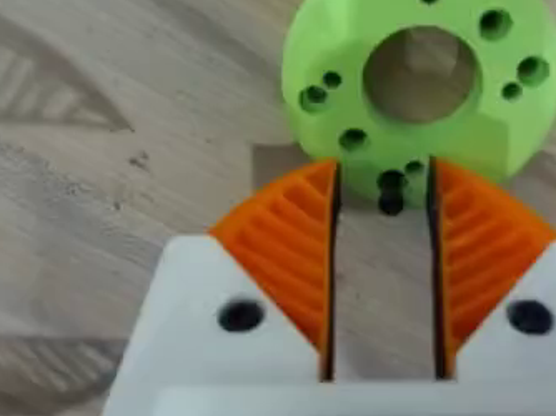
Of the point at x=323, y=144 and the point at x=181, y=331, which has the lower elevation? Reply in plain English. Of the point at x=323, y=144 and the point at x=181, y=331, the point at x=323, y=144 is lower.
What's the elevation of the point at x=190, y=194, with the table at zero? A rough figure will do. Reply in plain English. Measured up from the table, the point at x=190, y=194 is at 0.00 m.
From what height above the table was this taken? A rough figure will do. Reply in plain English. The lens's height over the table is 0.20 m.
